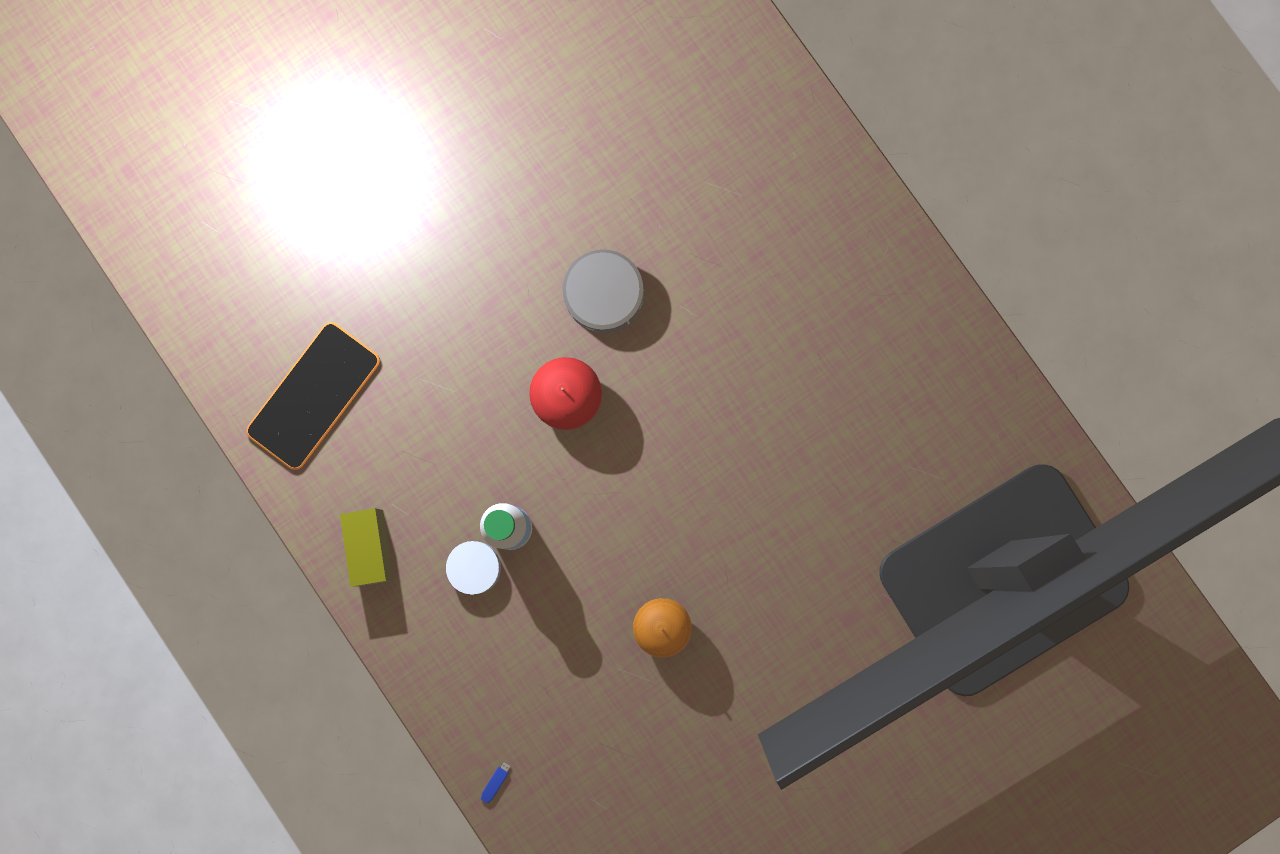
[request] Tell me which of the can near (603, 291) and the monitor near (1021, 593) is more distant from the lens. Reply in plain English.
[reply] The can is further away.
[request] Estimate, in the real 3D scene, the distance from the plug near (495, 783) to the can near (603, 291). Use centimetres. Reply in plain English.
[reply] That's roughly 52 centimeters.
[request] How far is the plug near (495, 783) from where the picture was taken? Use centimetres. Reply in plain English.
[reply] I'd estimate 170 centimeters.
